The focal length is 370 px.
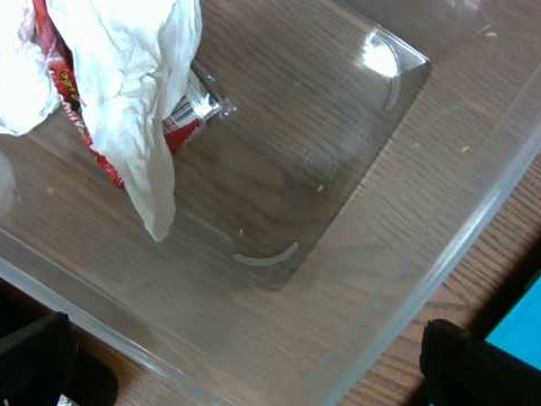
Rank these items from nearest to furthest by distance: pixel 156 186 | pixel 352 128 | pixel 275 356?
1. pixel 156 186
2. pixel 352 128
3. pixel 275 356

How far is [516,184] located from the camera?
21.5 centimetres

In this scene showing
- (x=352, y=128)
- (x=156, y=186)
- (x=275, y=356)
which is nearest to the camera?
(x=156, y=186)

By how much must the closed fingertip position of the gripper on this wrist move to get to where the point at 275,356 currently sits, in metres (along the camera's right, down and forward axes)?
(0.009, 0.063, 0.136)

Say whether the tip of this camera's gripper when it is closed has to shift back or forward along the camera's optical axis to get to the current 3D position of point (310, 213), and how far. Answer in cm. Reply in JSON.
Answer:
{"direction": "forward", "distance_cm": 12.2}

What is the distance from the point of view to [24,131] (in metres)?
0.192

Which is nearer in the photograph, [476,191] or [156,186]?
[156,186]

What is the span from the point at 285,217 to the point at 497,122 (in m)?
0.129

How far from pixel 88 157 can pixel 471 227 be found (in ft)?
0.752

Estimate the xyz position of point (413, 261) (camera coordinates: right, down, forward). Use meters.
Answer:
(0.084, 0.035, 0.222)

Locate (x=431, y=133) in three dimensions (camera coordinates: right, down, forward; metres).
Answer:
(0.090, -0.039, 0.211)

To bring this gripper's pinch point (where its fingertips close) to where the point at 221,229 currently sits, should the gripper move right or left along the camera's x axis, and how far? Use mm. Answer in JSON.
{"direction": "left", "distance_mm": 23}

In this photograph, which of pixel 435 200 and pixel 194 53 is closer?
pixel 194 53

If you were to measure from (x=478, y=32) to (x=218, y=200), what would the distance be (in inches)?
6.70

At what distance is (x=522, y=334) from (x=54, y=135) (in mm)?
306

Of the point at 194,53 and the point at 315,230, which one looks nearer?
the point at 194,53

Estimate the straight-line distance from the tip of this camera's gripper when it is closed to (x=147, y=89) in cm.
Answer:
12.4

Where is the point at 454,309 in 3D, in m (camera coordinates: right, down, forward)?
(0.111, 0.064, 0.226)

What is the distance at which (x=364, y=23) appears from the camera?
0.661ft

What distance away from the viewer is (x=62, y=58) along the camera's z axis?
16.9 centimetres

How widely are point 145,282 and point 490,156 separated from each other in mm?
216

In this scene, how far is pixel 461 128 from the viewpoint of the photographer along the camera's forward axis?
8.28 inches

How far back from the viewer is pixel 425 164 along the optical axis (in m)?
0.213

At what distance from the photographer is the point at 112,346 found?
0.230 meters

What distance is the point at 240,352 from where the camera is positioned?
23.1cm

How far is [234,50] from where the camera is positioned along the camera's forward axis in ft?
0.667

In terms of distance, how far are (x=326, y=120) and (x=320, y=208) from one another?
50mm
